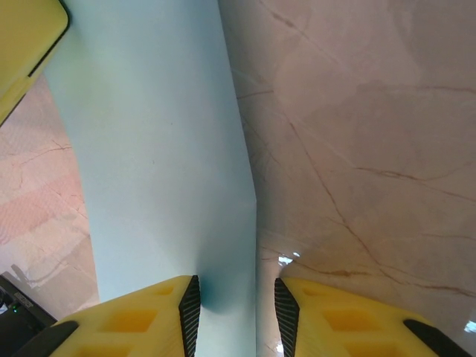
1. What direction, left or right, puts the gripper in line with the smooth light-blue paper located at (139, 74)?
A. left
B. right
A. left
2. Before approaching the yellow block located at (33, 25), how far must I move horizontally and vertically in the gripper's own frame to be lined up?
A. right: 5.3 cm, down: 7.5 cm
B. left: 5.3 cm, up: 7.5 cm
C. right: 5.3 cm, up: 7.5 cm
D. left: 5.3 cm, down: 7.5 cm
B. left: 5.3 cm, up: 7.5 cm
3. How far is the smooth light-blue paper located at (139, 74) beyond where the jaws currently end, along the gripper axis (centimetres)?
1.9 cm.
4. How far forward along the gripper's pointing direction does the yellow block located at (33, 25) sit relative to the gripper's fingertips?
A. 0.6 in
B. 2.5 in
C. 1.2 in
A. 0.6 in
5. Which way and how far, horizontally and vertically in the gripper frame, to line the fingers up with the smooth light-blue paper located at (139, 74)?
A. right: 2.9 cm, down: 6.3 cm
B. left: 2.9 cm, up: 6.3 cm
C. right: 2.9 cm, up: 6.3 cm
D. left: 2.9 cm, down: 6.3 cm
B. left: 2.9 cm, up: 6.3 cm
